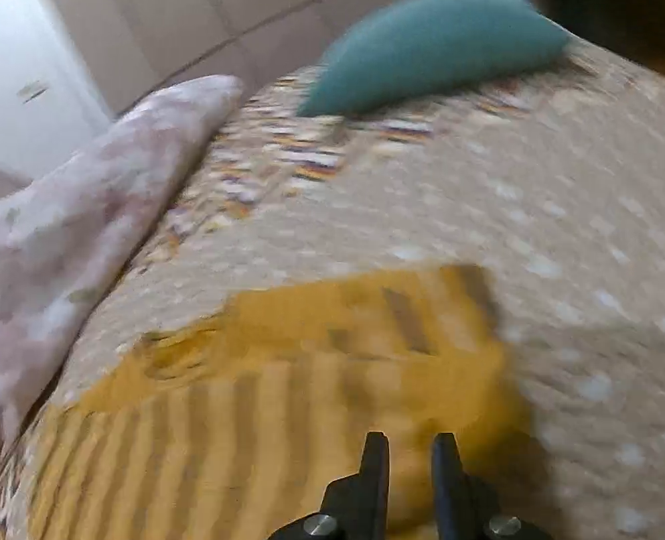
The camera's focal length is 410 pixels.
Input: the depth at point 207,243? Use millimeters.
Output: approximately 483 millimeters
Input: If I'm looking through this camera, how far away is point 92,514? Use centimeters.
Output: approximately 21.9 centimeters
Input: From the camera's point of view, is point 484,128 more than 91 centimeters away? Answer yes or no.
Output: no
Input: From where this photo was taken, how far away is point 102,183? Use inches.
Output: approximately 23.8 inches
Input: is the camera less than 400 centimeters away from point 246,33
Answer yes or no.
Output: yes
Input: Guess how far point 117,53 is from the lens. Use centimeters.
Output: approximately 165.2 centimeters
